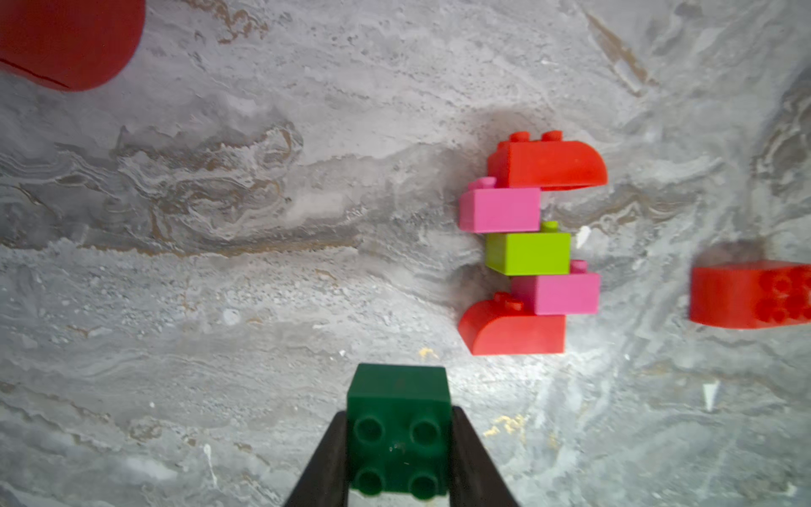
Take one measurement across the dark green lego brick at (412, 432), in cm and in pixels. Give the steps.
Physical size ≈ 3.0 cm
Edges: (347, 429), (449, 434)
Apparent size = √((449 - 347)² + (434 - 429)²) = 102 px
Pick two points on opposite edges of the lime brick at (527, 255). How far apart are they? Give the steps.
Physical size ≈ 1.9 cm
Edges: (527, 233), (528, 275)
Apparent size = √((528 - 527)² + (275 - 233)²) = 42 px
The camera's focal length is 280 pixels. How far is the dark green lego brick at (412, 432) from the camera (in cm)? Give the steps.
Depth = focal length × physical size / apparent size = 280 × 3.0 / 102 = 8.2 cm
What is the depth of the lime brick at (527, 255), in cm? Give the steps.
Depth = focal length × physical size / apparent size = 280 × 1.9 / 42 = 12.7 cm
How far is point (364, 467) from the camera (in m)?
0.083
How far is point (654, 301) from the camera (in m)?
0.174
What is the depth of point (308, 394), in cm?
17.8
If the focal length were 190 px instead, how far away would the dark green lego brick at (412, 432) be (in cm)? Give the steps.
Depth = focal length × physical size / apparent size = 190 × 3.0 / 102 = 5.6 cm
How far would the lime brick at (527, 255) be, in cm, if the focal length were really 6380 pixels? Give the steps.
Depth = focal length × physical size / apparent size = 6380 × 1.9 / 42 = 288.6 cm
